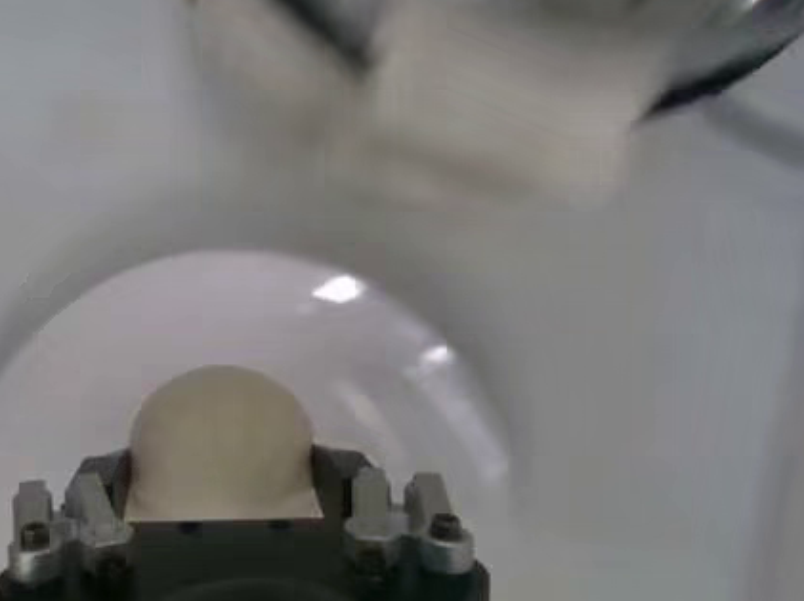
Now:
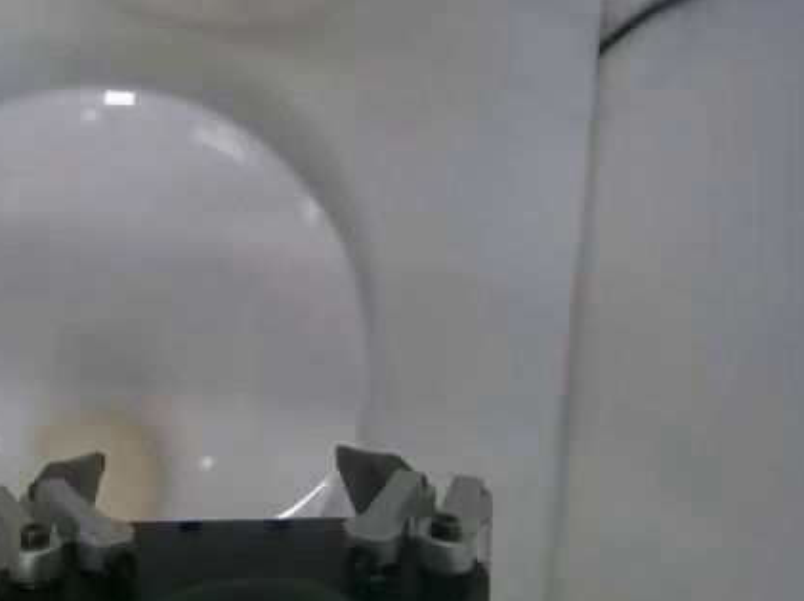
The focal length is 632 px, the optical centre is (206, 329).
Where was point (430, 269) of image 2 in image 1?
[589, 469]
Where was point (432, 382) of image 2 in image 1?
[577, 596]
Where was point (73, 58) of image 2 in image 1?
[234, 207]
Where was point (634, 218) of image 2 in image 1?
out of view
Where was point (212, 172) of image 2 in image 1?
[365, 344]
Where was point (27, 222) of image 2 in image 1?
[166, 374]
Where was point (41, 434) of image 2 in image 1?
hidden
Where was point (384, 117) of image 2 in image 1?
[556, 297]
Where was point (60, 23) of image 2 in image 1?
[225, 171]
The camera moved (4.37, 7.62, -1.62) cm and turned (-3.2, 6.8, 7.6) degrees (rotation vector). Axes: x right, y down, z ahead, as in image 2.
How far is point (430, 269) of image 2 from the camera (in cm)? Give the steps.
Same point in image 1: (589, 469)
Lens distortion: small
Without the rotation = (589, 469) rotated by (3.2, -6.8, -7.6) degrees = (502, 382)
Parallax in y = 382 − 269 = 113 px
Pixels from centre = 382 − 329 = 53 px
Depth = (focal length × move down − pixels from centre × move ahead) / parallax = (632 × 7.62 − 53 × (-1.62)) / 113 = (4815.84 − (-85.86)) / 113 = 4901.7 / 113 = 43.4 cm
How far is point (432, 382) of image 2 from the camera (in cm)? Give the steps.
Same point in image 1: (577, 596)
Lens distortion: small
Without the rotation = (577, 596) rotated by (3.2, -6.8, -7.6) degrees = (503, 498)
Parallax in y = 498 − 382 = 116 px
Pixels from centre = 498 − 329 = 169 px
Depth = (focal length × move down − pixels from centre × move ahead) / parallax = (632 × 7.62 − 169 × (-1.62)) / 116 = (4815.84 − (-273.78)) / 116 = 5089.62 / 116 = 43.9 cm
